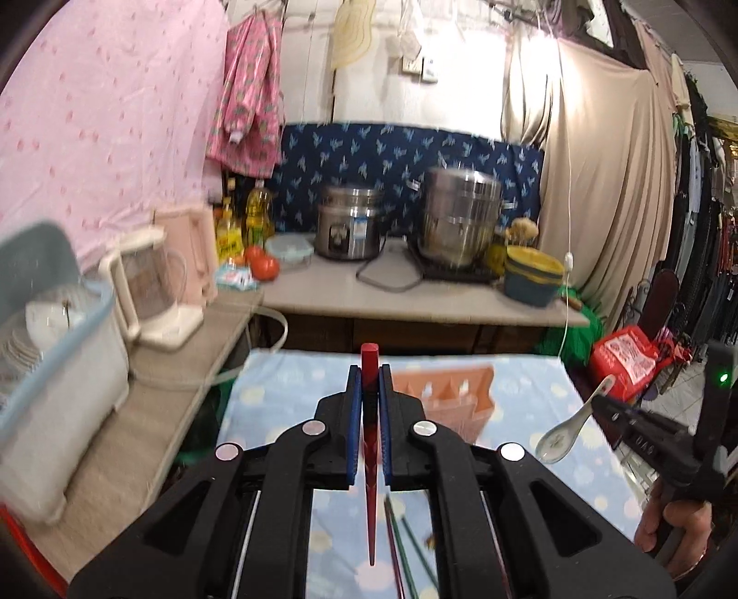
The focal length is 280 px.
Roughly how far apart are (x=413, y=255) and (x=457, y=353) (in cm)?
41.7

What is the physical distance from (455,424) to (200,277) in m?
0.61

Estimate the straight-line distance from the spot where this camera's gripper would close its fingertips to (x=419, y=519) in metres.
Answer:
0.32

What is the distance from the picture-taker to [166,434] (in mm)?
299

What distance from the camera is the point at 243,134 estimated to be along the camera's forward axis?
2.714 ft

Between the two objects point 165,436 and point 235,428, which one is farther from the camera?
point 235,428

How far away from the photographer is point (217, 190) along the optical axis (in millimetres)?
949

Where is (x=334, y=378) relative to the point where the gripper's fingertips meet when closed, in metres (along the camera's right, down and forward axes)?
(-0.069, 0.122, 0.414)

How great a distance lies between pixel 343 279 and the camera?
0.87 m

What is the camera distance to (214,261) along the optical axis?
0.56 m

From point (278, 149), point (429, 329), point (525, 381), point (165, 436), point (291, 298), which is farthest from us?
point (278, 149)

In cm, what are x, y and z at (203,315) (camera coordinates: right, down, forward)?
(-38.8, 3.9, 58.3)

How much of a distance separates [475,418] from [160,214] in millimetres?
717

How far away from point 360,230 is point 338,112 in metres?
0.62

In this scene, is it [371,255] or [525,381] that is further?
[371,255]

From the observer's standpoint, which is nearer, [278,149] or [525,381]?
[525,381]

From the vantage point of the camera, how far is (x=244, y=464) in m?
0.06

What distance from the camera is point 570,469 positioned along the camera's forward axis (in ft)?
1.09

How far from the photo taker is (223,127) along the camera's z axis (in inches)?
30.96

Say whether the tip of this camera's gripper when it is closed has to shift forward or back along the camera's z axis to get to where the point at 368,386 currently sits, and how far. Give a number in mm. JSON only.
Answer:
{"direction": "back", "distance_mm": 20}

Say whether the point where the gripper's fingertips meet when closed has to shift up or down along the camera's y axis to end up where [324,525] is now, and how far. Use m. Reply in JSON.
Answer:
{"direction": "down", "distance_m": 0.262}

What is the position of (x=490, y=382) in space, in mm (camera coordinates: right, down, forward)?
(179, 123, 382)

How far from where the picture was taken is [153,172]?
0.60 m

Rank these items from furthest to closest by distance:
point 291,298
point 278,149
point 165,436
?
point 278,149, point 291,298, point 165,436

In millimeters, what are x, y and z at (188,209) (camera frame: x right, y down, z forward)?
(-394, -194, 505)

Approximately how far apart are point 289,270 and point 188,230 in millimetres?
406

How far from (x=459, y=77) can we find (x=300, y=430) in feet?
4.82
